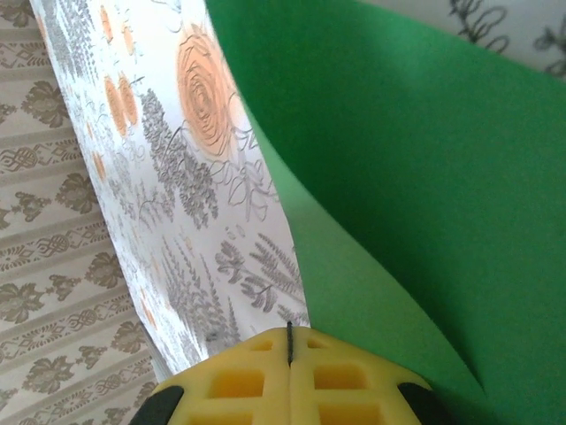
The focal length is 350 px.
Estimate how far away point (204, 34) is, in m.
0.101
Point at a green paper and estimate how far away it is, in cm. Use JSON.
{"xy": [425, 139], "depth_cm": 5.4}
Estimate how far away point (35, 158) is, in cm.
52.7
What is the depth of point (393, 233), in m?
0.064
